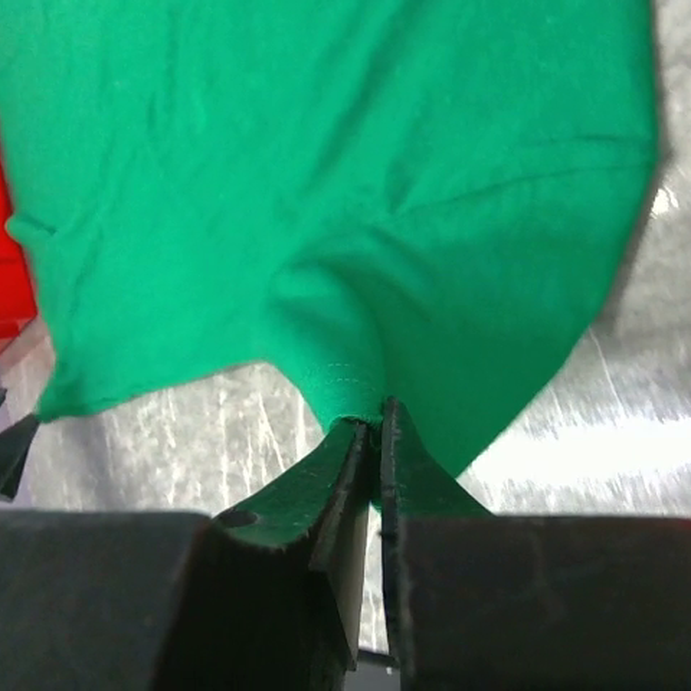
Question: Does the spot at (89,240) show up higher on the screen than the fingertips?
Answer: Yes.

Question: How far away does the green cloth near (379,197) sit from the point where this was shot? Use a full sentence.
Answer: The distance between the lens and the green cloth near (379,197) is 24.7 cm.

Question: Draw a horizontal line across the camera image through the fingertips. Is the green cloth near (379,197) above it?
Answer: Yes.

